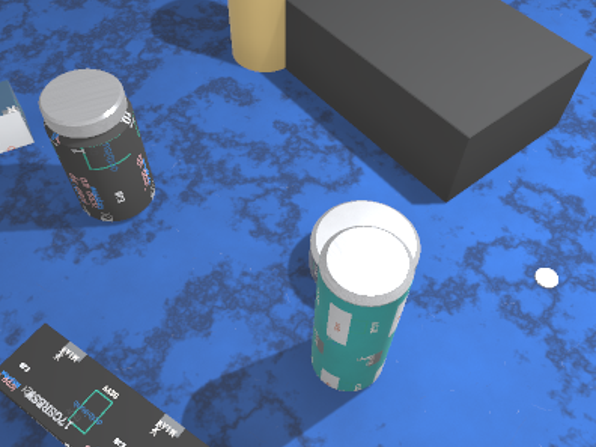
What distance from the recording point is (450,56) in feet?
1.676

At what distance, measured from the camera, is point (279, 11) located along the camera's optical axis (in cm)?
56.7

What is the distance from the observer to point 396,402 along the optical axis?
16.04 inches

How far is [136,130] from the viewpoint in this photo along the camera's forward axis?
1.487ft

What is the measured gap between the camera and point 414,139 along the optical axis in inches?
19.97

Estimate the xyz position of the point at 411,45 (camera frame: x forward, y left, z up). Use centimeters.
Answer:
(51.9, -9.8, 15.2)

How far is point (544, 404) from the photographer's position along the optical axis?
16.08 inches

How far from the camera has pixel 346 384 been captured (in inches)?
15.62

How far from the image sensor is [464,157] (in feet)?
1.551

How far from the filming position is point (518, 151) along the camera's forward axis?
552 millimetres
